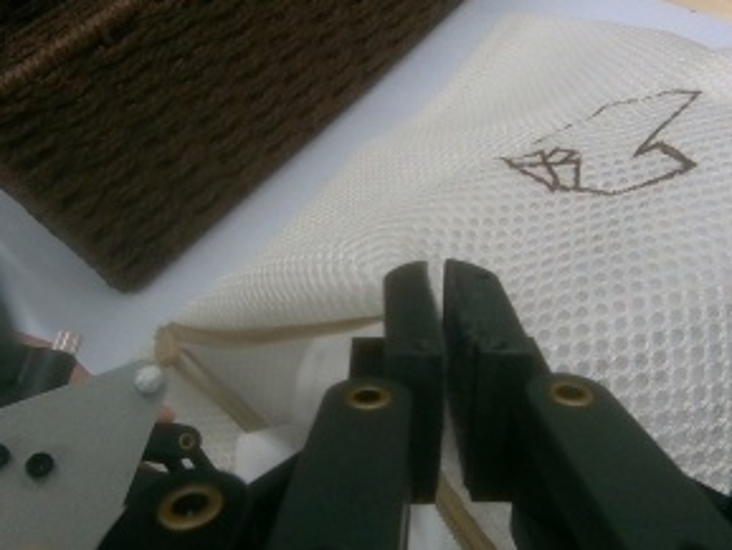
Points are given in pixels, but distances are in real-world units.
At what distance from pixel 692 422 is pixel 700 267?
4.2 cm

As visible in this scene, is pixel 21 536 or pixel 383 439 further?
pixel 21 536

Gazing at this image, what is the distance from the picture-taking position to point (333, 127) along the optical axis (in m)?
0.317

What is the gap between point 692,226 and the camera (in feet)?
0.485

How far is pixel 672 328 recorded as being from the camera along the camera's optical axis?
4.72 inches

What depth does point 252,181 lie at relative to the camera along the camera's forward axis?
0.291 metres

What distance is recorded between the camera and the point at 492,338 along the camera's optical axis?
7.7cm

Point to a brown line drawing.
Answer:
(609, 155)

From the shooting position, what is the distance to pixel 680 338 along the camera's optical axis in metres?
0.120

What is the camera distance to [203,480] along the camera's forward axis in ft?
0.189

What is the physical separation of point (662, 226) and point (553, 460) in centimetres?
11.4

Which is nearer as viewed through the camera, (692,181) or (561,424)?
(561,424)

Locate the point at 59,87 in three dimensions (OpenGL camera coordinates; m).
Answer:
(-0.110, 0.067, -0.199)

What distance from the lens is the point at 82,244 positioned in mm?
238

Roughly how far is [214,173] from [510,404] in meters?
0.226

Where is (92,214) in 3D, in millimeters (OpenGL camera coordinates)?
(-114, 25, -233)

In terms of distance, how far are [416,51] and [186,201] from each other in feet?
0.568

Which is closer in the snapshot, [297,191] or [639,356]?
[639,356]
